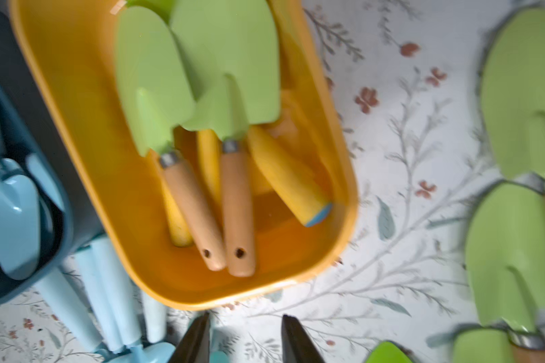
Prompt: Depth of the orange box at x=65, y=33 from the viewer?
Response: 166mm

Prompt: open gripper how much for the yellow handle at x=295, y=187?
Response: 24mm

Prompt: Distance of the wooden handle at x=236, y=188 relative to the yellow handle at x=295, y=187?
Response: 40mm

Prompt: Can you estimate how long the yellow handle at x=295, y=187 is?
Response: 79mm

Prompt: The wooden handle at x=236, y=188: how wide?
Response: 21mm

Prompt: how far away is the wooden handle at x=236, y=188 from the camera in this shot
Response: 156mm

